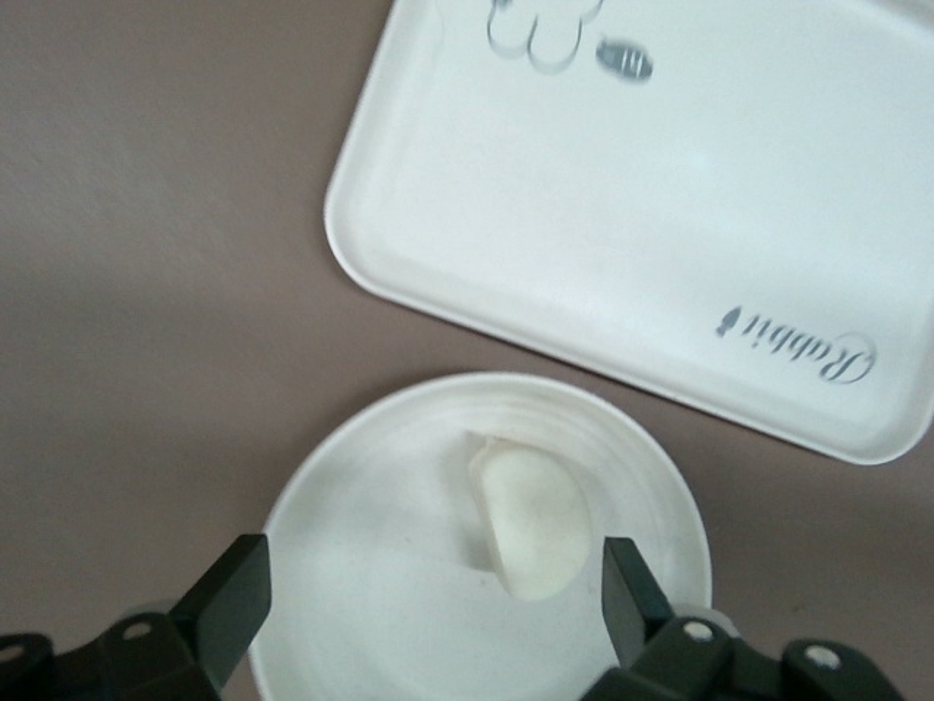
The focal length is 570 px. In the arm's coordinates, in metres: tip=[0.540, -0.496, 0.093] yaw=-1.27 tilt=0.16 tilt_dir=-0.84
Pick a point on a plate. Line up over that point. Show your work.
Plate: at (364, 584)
Spot straight below the gripper: (420, 492)
Error right in the image ≈ -0.025 m
Error up in the image ≈ -0.041 m
Image right, in the arm's axes = (cos(yaw), sin(yaw)) = (cos(-1.27), sin(-1.27)) = (0.296, -0.955)
Image up, in the arm's axes = (-sin(yaw), cos(yaw)) = (0.955, 0.296)
Move = error right × image right + error up × image up = -0.025 × (0.296, -0.955) + (-0.041) × (0.955, 0.296) = (-0.047, 0.012) m
Goal = tip + move = (0.540, -0.496) + (-0.047, 0.012) = (0.493, -0.484) m
Distance to move = √((-0.047)² + 0.012²) = 0.049 m
Lined up to begin with (within 0.02 m)? 0.049 ≥ 0.02, so no
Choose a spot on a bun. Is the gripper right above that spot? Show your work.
Bun: at (530, 514)
Spot straight below the gripper: (420, 492)
Error right in the image ≈ 0.041 m
Error up in the image ≈ -0.002 m
Image right, in the arm's axes = (cos(yaw), sin(yaw)) = (cos(-1.27), sin(-1.27)) = (0.296, -0.955)
Image up, in the arm's axes = (-sin(yaw), cos(yaw)) = (0.955, 0.296)
Move = error right × image right + error up × image up = 0.041 × (0.296, -0.955) + (-0.002) × (0.955, 0.296) = (0.010, -0.040) m
Goal = tip + move = (0.540, -0.496) + (0.010, -0.040) = (0.550, -0.536) m
Distance to move = √(0.010² + (-0.040)²) = 0.041 m
Lined up (within 0.02 m)? 0.041 ≥ 0.02, so no
